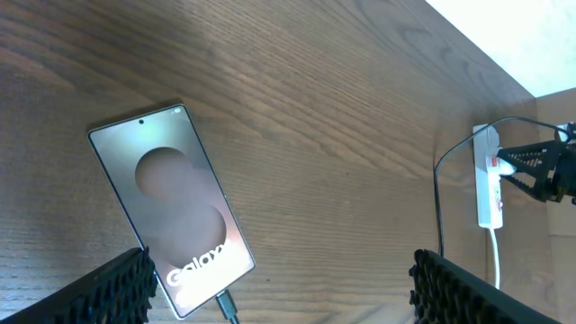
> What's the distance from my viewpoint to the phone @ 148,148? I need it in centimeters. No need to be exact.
Depth: 23 cm.
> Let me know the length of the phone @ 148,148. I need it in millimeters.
I'd put the phone @ 148,148 at 160 mm.
